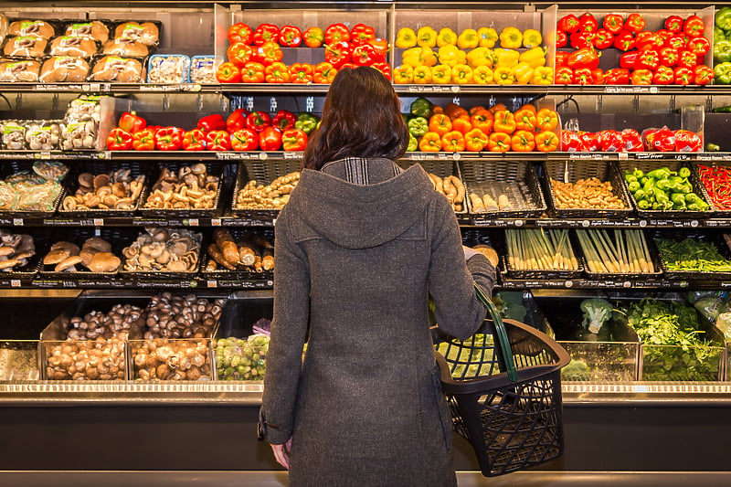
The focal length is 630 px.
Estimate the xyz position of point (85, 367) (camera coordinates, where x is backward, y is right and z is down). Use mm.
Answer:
(-3400, -1509, 670)

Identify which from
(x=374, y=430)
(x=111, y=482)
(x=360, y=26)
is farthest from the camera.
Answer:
(x=360, y=26)

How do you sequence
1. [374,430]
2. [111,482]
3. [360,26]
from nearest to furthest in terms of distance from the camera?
[374,430] → [111,482] → [360,26]

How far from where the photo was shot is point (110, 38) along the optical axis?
13.1 feet

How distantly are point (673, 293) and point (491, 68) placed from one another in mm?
1906

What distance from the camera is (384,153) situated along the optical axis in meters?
1.63

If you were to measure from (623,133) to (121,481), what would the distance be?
347cm

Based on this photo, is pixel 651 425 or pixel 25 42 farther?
pixel 25 42

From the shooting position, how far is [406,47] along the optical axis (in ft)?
13.0

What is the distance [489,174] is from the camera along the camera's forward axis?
13.6 ft

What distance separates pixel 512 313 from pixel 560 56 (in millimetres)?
1613

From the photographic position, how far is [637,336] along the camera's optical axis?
11.2ft

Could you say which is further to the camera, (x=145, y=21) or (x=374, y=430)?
(x=145, y=21)

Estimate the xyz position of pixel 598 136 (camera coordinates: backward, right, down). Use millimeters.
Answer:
(-3830, 1417, -649)

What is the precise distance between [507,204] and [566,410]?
123 cm

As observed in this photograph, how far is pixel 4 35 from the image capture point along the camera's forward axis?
4016mm

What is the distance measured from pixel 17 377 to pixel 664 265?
3.70m

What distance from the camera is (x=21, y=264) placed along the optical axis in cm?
379

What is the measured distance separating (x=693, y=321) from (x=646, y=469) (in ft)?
3.26

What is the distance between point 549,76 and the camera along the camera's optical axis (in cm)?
366

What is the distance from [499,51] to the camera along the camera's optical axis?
3.83 meters

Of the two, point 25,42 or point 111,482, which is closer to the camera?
point 111,482

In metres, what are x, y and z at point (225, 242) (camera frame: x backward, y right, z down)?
(-3.82, -0.85, -0.01)
